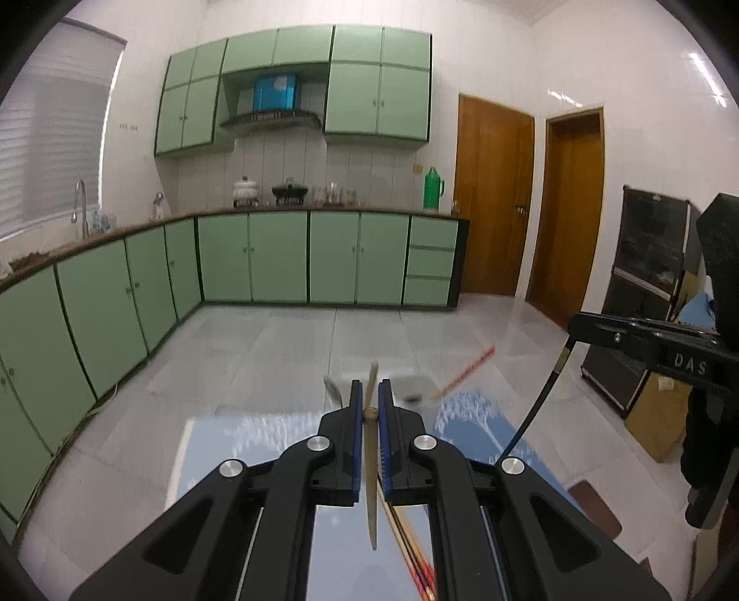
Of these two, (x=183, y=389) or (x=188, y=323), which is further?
(x=188, y=323)

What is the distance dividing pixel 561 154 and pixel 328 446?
322.6 centimetres

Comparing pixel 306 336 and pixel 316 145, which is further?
pixel 316 145

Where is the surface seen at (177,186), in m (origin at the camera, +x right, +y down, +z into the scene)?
(-1.914, -1.269, 2.123)

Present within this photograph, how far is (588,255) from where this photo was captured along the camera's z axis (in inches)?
72.62

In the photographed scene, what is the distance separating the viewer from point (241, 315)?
6.516 ft

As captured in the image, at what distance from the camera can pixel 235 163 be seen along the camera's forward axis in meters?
2.146

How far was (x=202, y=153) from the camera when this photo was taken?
196.4 cm

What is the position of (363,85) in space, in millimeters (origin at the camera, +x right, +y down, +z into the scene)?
(-45, -1695, 1593)

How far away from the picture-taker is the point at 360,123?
1.732m

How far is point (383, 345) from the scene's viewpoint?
1.745 m

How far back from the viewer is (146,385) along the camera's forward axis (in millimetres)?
1116

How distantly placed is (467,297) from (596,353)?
1.487m

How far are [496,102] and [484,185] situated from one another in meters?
0.930

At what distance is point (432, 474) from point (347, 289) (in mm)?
2111

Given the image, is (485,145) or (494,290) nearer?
(485,145)

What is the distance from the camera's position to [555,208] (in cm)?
229.5

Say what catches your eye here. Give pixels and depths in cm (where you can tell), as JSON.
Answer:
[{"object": "mat", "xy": [258, 444], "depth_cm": 38.9}, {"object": "wooden chopstick", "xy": [370, 486]}]
